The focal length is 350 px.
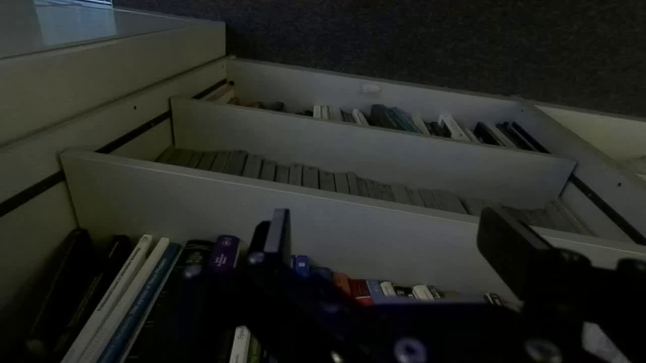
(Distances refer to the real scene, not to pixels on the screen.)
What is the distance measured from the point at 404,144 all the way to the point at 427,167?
84 millimetres

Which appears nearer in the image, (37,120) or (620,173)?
(37,120)

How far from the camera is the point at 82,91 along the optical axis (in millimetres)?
593

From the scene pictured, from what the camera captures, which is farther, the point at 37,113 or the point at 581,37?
the point at 581,37

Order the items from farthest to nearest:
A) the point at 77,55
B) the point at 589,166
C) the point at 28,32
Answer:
1. the point at 589,166
2. the point at 28,32
3. the point at 77,55

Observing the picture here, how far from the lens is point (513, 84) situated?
46.43 inches

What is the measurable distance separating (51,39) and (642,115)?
166.2cm

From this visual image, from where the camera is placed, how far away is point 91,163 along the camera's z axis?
549mm

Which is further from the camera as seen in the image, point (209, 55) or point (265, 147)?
point (209, 55)

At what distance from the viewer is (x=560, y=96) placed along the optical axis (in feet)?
3.852

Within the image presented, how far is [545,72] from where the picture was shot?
45.26 inches

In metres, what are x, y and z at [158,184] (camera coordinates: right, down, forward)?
(-0.253, 0.006, 0.549)

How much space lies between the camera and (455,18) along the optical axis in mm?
1115

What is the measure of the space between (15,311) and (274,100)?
0.936m

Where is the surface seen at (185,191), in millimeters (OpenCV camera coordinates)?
(-210, 18, 548)

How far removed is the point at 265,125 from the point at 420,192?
419 mm

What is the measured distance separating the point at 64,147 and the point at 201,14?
849 mm

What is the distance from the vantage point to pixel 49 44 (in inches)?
22.80

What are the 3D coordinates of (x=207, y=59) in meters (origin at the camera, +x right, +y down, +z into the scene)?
(-0.354, -0.392, 1.111)

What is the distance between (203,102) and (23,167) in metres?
0.426

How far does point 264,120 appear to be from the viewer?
0.853m

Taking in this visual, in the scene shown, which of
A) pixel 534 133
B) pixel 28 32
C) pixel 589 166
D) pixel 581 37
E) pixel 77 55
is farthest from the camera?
pixel 581 37

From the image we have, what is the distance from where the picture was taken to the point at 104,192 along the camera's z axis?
0.572 meters
